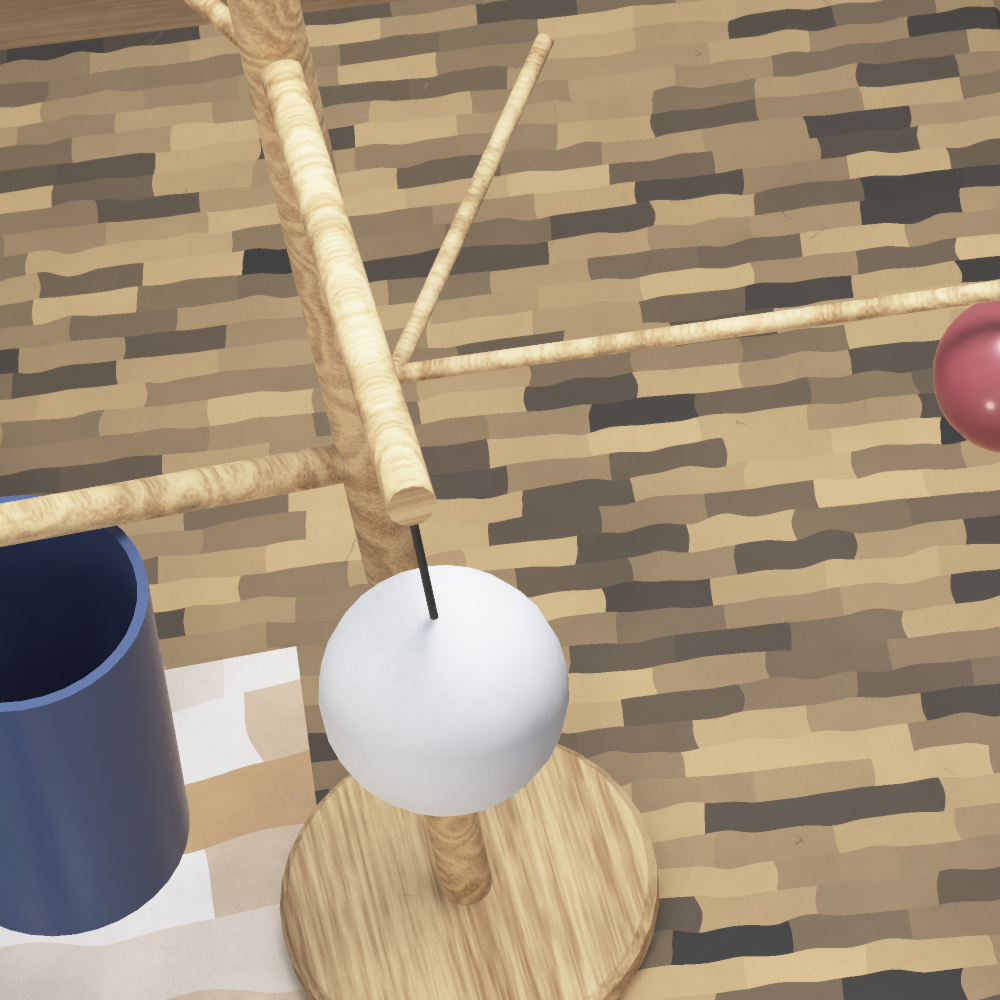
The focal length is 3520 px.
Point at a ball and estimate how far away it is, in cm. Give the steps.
Position in the image: (443, 691)
Edges: (355, 602), (531, 778)
Apparent span = √((531 - 355)² + (778 - 602)²) = 249 px
Actual span ≈ 5.6 cm
Distance = focal length · actual span / apparent span = 3520 · 5.6 / 249 = 79.2 cm
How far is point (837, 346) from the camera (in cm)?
131.5
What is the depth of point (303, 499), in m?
1.299
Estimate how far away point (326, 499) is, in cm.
129.8
